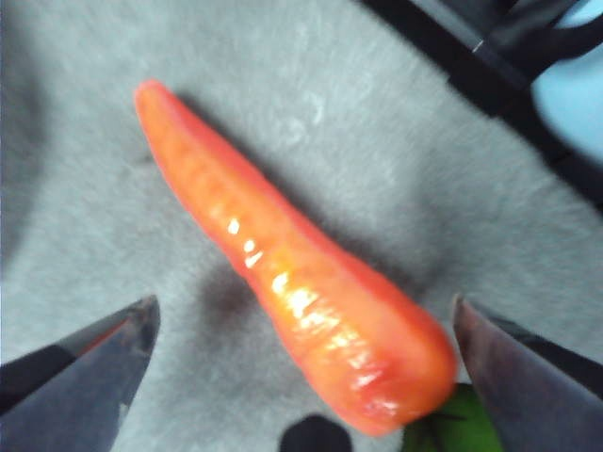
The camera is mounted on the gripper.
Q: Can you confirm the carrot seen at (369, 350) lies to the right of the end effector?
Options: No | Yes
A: Yes
